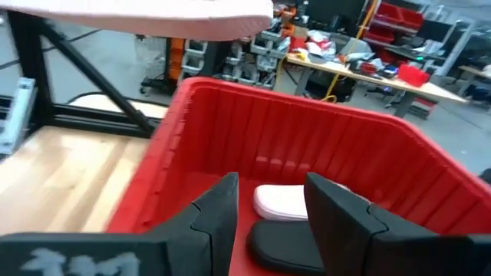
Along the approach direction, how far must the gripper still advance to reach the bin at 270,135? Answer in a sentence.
The approach depth from the fingertips to the bin at 270,135 is about 343 mm.

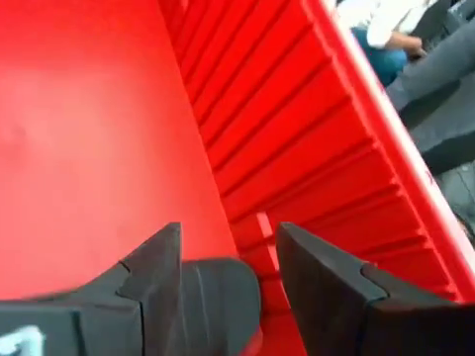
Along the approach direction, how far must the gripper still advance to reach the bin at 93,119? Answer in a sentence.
The approach depth from the fingertips to the bin at 93,119 is about 248 mm.

